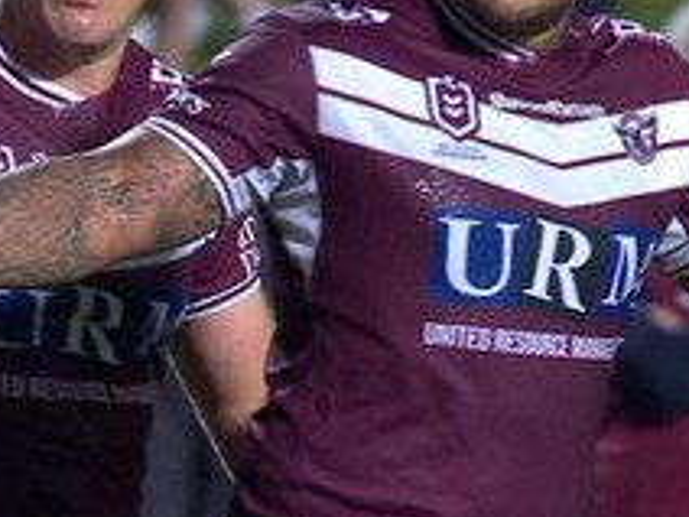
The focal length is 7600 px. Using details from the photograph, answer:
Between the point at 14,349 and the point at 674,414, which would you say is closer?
the point at 14,349

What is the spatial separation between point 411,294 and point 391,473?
23 centimetres

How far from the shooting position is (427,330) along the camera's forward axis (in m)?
9.72

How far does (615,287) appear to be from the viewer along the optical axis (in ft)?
32.7

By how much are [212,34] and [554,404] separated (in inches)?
500

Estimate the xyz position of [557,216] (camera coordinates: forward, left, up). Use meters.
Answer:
(9.82, -0.27, 0.05)

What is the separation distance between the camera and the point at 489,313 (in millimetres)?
9757

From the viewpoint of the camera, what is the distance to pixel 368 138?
9741mm

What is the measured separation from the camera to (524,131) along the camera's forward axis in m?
9.85

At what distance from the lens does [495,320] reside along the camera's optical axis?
977 cm

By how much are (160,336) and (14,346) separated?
0.99ft

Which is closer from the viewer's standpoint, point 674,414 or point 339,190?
point 339,190

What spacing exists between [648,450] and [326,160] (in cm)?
616

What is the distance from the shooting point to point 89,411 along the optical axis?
35.3 ft

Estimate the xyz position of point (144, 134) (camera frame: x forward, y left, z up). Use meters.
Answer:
(9.71, 0.26, 0.16)

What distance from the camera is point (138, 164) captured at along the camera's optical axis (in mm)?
9598

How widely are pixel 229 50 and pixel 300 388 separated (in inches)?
17.8

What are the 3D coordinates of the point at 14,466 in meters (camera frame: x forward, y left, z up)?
(10.71, 0.46, -0.29)

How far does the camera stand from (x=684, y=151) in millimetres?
10178

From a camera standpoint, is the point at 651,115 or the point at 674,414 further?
the point at 674,414

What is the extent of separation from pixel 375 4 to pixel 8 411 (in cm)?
101
